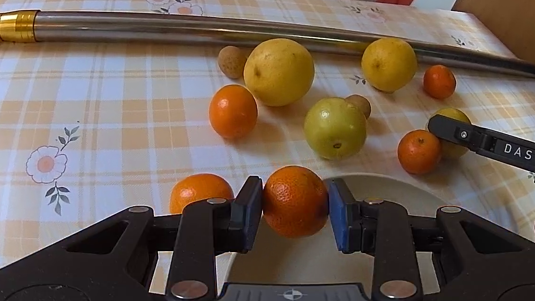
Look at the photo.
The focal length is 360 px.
Check this for me: is the green-yellow fruit at (335, 123) wider than 23 millimetres? Yes or no? yes
The lemon at (280, 70) needs to end up where the orange at (295, 200) is; how far left/right, up/down and forward/back should it go by the camera's axes? 11 millimetres to the right / 63 millimetres down / 131 millimetres back
in the picture, is the lemon at (280, 70) down or up relative to the green-yellow fruit at (335, 123)? up
relative to the camera, is the orange at (295, 200) farther or closer than the green-yellow fruit at (335, 123)? closer
